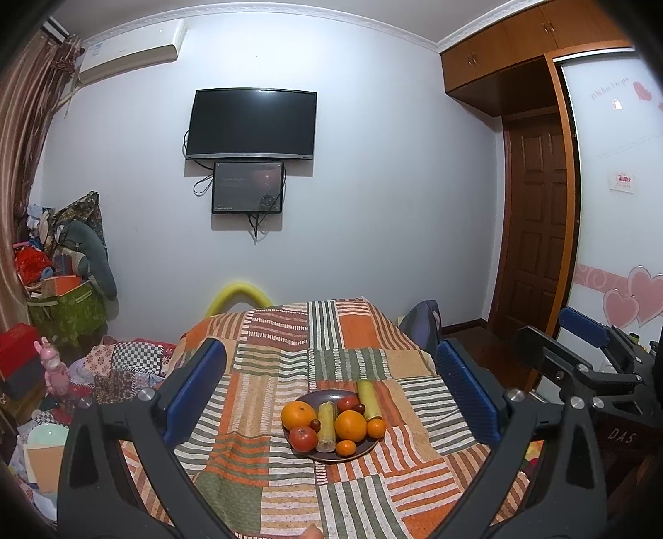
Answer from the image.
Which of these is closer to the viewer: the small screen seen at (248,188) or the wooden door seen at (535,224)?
small screen
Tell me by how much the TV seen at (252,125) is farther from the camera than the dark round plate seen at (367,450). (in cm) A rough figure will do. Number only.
83
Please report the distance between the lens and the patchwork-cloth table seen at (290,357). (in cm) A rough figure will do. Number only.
64
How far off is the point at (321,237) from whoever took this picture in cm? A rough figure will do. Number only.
152
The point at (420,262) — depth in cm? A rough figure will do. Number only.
177
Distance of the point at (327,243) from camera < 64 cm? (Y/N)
N
